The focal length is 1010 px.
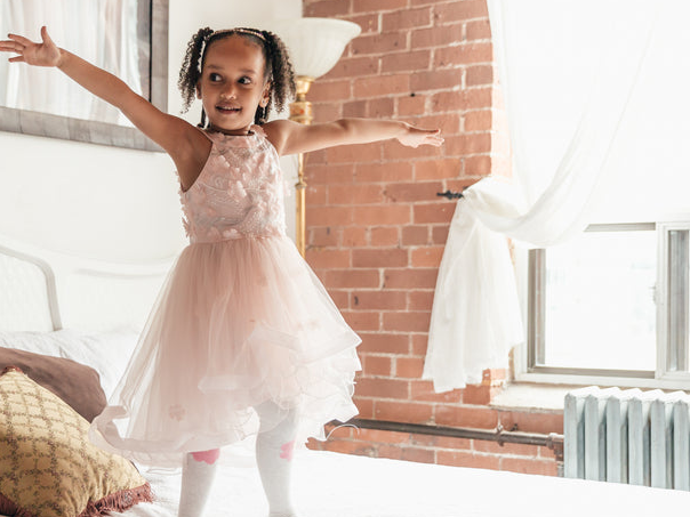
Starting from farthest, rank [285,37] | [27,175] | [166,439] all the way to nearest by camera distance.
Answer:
1. [285,37]
2. [27,175]
3. [166,439]

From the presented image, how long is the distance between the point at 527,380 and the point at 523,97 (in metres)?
0.97

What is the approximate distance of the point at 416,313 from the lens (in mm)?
3579

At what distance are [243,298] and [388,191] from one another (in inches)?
73.7

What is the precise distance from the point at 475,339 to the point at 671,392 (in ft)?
2.05

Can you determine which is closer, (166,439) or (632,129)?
(166,439)

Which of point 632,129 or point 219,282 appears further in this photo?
point 632,129

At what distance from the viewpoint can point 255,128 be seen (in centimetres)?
213

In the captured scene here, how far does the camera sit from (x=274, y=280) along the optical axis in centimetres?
191

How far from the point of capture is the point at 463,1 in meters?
3.55

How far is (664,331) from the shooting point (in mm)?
3263

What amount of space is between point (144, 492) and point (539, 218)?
1.66 meters

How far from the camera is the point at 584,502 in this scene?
2.10 metres

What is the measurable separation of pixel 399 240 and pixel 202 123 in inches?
60.3

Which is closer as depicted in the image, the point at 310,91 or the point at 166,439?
the point at 166,439

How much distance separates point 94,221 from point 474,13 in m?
1.50

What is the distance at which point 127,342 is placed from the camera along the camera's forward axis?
109 inches

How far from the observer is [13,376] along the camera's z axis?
2139mm

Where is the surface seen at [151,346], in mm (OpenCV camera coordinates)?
(-361, 164, 1874)

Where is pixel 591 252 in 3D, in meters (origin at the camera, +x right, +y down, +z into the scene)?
(0.84, -0.02, 3.50)

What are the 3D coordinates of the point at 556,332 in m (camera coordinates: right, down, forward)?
(0.74, 0.26, 3.57)

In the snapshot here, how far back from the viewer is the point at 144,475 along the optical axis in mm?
2386

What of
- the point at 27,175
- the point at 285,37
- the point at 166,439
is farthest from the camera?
the point at 285,37
